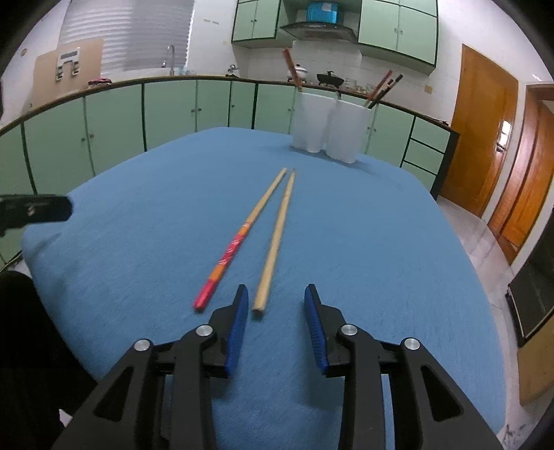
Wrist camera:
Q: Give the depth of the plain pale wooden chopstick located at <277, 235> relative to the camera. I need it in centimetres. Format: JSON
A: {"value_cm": 17.4}
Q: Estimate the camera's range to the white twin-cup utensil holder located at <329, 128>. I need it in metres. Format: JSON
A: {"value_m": 0.375}
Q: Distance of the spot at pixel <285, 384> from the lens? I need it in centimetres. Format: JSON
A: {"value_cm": 8.8}
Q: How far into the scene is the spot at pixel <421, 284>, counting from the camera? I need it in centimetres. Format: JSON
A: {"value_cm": 15.1}
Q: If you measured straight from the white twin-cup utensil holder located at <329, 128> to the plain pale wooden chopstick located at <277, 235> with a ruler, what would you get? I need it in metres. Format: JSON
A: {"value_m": 0.310}
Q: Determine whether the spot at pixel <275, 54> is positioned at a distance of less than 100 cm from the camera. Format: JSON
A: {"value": false}
